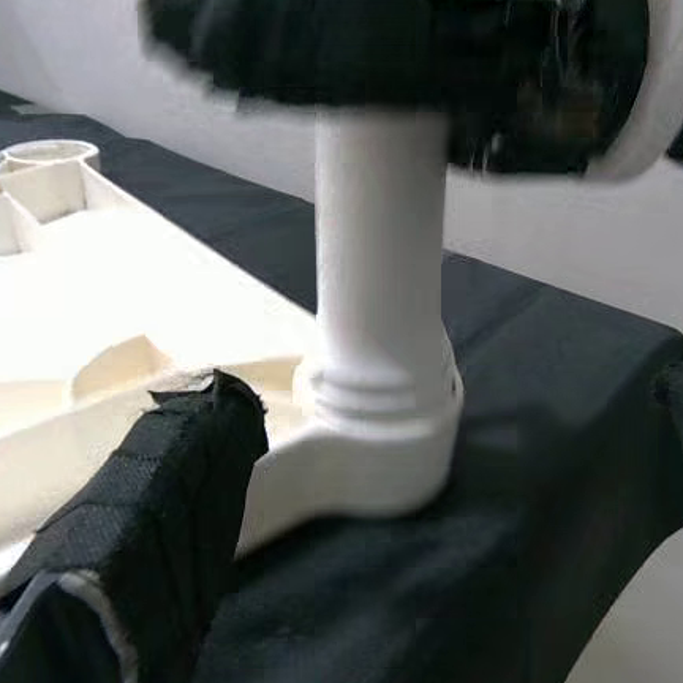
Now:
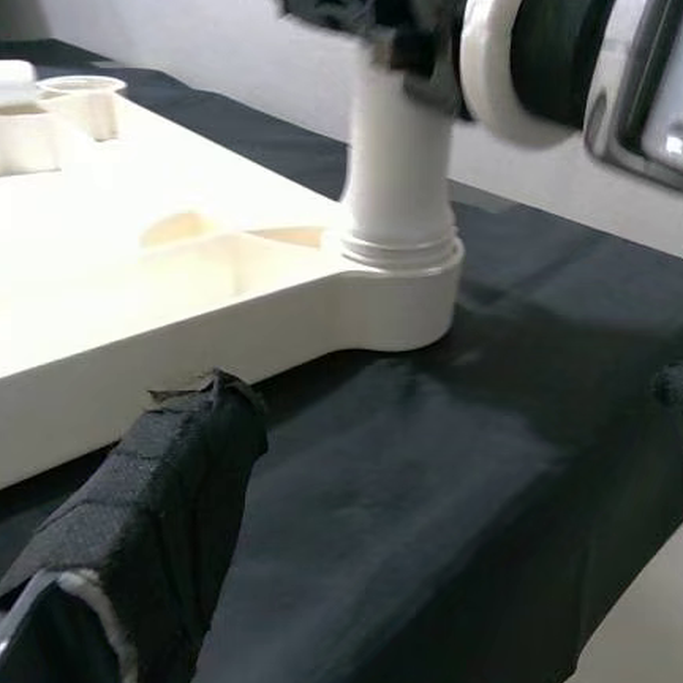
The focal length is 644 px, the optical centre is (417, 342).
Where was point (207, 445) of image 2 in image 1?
on the gripper
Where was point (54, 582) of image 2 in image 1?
on the gripper
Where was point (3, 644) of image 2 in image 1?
on the gripper
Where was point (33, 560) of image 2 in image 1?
on the gripper
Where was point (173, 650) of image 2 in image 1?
on the gripper
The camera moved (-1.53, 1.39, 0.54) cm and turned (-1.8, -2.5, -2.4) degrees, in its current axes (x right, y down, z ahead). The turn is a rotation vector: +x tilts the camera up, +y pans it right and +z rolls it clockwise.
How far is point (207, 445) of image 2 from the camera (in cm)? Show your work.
In image 1: it moves with the camera, so can't triangulate
Depth by eye ≈ 8.1 cm
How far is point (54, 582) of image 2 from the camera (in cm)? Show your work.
In image 1: it moves with the camera, so can't triangulate
Depth by eye ≈ 5.8 cm
